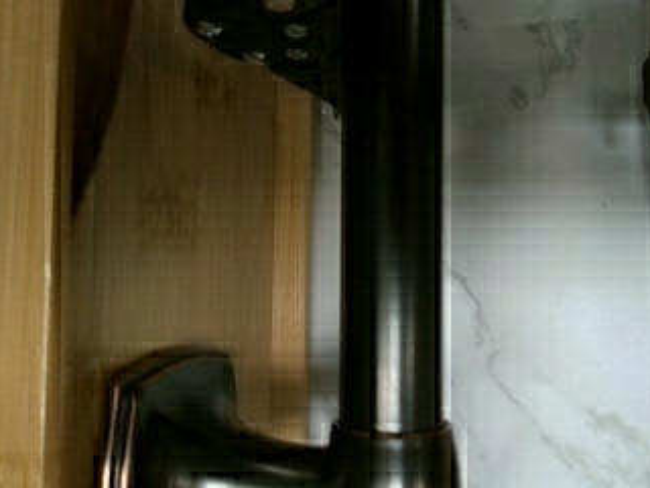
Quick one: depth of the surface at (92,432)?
4.4 inches
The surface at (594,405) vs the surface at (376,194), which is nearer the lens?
the surface at (376,194)
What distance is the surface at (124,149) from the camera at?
4.9 inches
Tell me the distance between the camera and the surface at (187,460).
4.9 inches
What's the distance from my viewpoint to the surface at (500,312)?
8.0 inches
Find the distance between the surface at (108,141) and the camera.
4.7 inches
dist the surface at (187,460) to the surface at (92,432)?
0.8 inches
